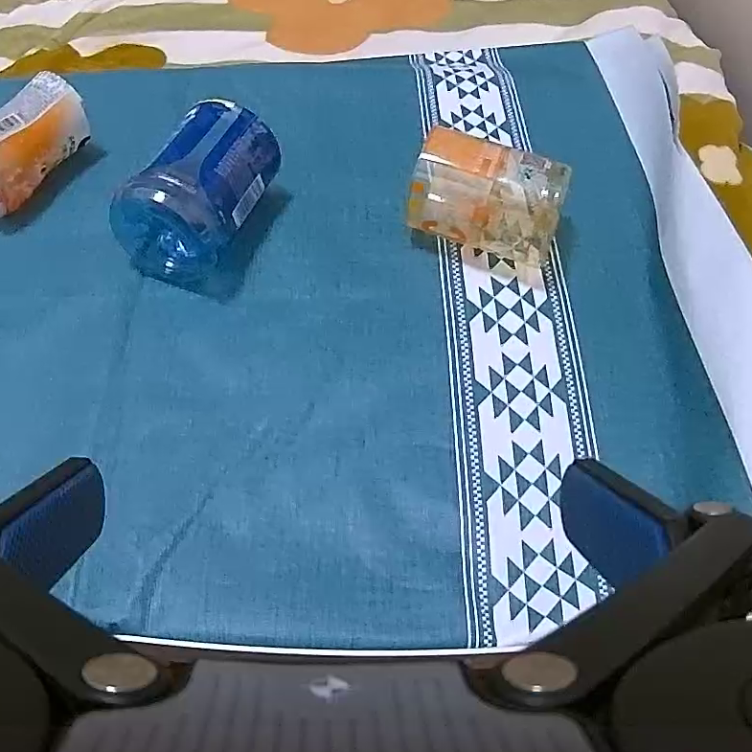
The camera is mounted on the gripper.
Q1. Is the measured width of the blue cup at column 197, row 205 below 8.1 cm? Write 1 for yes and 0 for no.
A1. 1

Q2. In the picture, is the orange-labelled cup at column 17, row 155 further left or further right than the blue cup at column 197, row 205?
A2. Left

